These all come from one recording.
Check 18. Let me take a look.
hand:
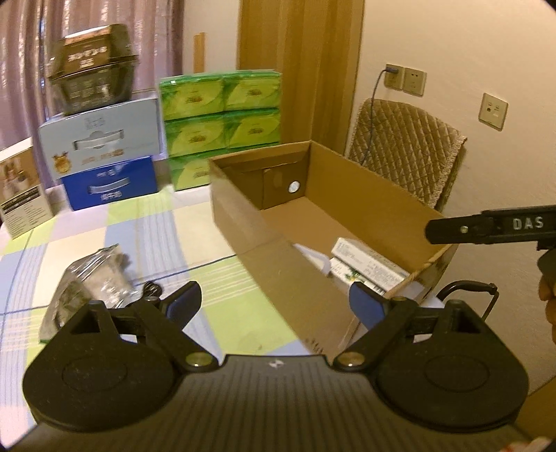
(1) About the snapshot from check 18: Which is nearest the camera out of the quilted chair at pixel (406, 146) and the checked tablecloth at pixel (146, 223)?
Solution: checked tablecloth
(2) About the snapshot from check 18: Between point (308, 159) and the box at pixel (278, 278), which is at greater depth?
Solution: point (308, 159)
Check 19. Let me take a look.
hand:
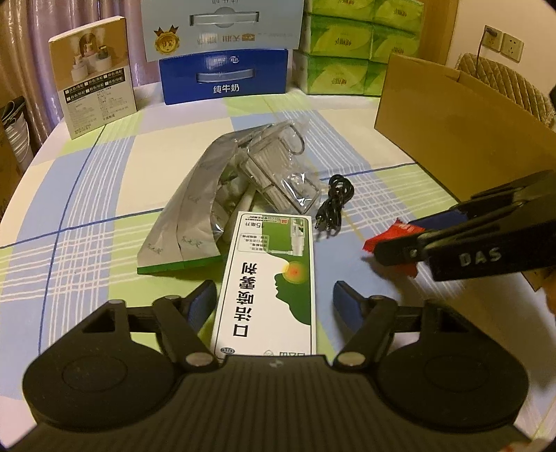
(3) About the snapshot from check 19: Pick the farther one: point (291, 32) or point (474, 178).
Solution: point (291, 32)
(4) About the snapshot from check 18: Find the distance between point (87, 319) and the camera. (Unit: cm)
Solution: 7.1
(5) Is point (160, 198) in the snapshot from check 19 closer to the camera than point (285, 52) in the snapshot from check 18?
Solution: yes
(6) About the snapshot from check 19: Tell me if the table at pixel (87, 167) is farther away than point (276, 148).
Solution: yes
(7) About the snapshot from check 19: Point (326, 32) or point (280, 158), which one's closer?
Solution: point (280, 158)
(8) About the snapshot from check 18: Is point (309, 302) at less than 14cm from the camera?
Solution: no
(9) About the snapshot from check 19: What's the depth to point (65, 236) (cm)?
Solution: 19.7
